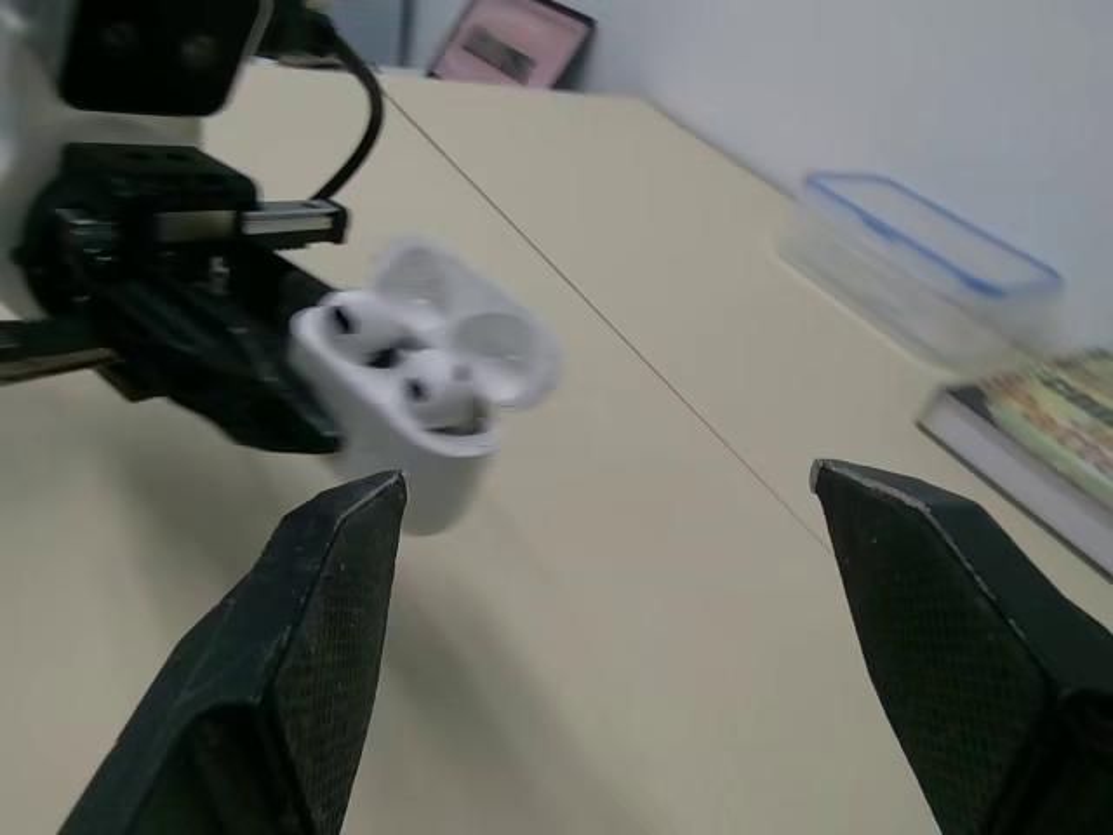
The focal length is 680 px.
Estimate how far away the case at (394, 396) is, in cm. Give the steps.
Real span ≈ 4.7 cm
Endpoints: (337, 459), (494, 287)
Span in pixels = √((494 - 337)² + (459 - 287)²) = 233 px
Distance from the camera = focal length · real span / span in pixels = 680 · 4.7 / 233 = 13.7 cm
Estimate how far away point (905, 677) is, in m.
0.077
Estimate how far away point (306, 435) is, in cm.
13.4
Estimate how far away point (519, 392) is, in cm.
13.0
